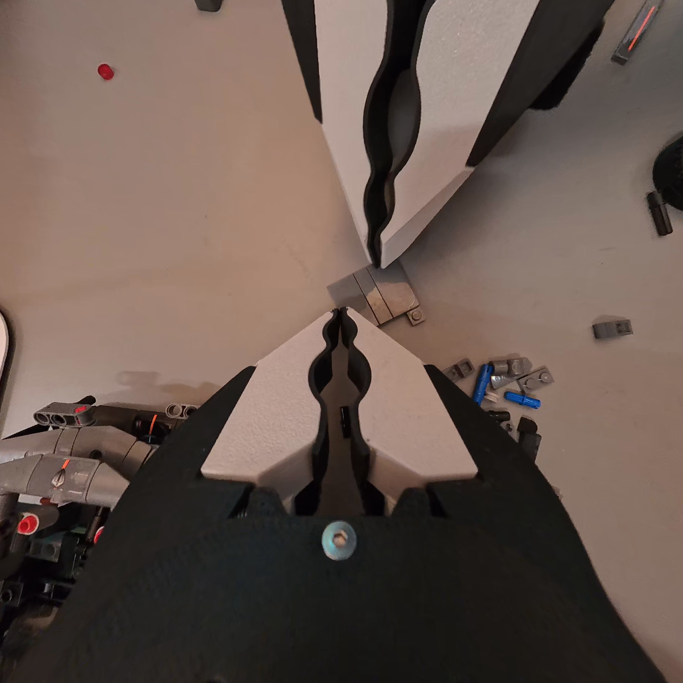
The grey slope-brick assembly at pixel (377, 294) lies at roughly 6.2 inches from the camera.
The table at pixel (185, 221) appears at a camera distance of 6.7 inches.
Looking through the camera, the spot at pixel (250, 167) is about 6.7 inches away.
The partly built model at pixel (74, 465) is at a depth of 4.2 inches.
